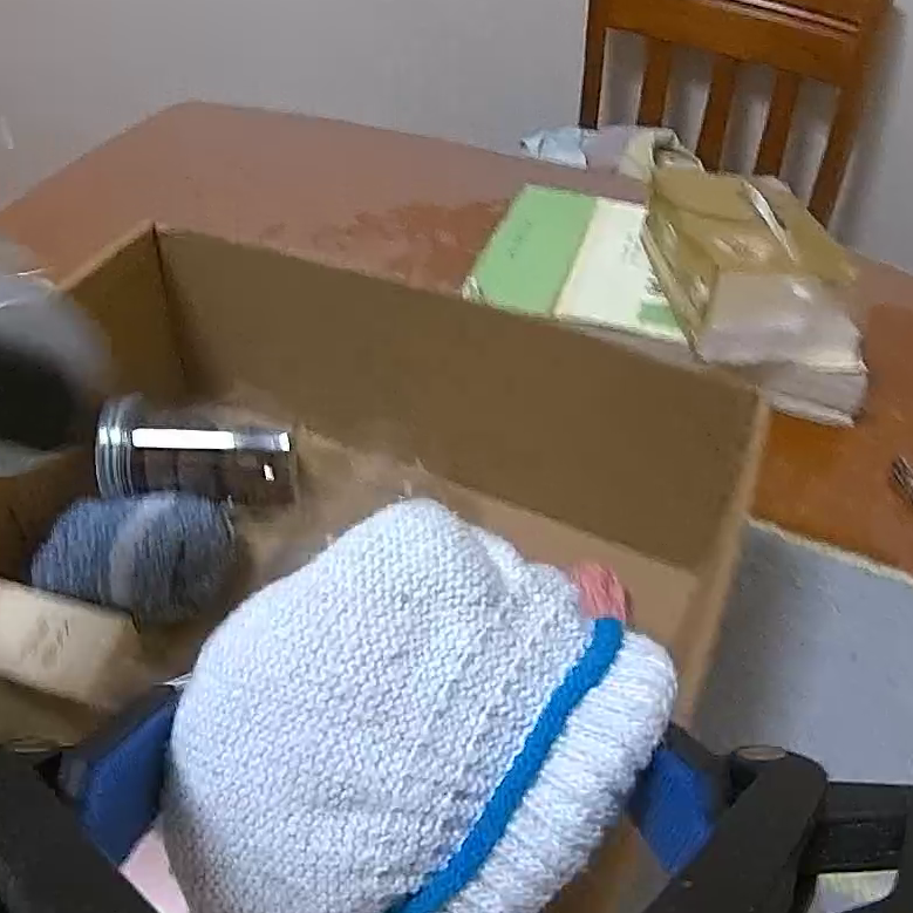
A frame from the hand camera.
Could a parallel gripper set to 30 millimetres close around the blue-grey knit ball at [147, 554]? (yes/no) no
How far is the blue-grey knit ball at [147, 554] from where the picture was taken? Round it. Depth: 13 inches.
